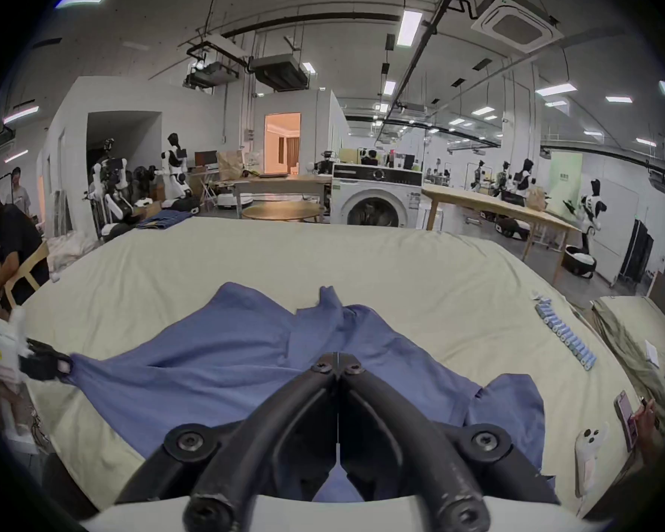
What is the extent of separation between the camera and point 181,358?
0.855 ft

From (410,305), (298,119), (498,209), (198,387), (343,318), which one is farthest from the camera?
(298,119)

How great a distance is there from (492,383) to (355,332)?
0.249 meters

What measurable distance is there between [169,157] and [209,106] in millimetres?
2922

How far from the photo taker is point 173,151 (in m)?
2.598

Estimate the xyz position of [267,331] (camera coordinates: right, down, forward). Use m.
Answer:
(-0.109, 0.109, 0.337)

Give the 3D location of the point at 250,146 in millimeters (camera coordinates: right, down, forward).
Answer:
(-2459, -3527, 5417)

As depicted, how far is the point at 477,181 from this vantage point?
4920 mm

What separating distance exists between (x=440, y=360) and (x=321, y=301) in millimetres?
247

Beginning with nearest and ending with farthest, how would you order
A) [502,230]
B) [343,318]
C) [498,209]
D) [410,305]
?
[343,318], [410,305], [498,209], [502,230]

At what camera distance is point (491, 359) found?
0.289m

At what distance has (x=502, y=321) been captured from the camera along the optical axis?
37.6 centimetres

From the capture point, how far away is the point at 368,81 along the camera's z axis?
5.796 meters

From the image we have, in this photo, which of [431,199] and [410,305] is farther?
[431,199]

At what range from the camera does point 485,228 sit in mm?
3505

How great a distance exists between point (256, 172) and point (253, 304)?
1.674 metres

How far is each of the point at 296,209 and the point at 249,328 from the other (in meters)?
1.619

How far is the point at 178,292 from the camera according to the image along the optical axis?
0.428 metres

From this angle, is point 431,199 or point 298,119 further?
point 298,119

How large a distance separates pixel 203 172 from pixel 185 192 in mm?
1014

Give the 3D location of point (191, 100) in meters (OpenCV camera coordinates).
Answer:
(-3.543, -4.066, 3.416)

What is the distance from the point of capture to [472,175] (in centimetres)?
548.1

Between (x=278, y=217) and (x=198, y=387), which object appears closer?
(x=198, y=387)
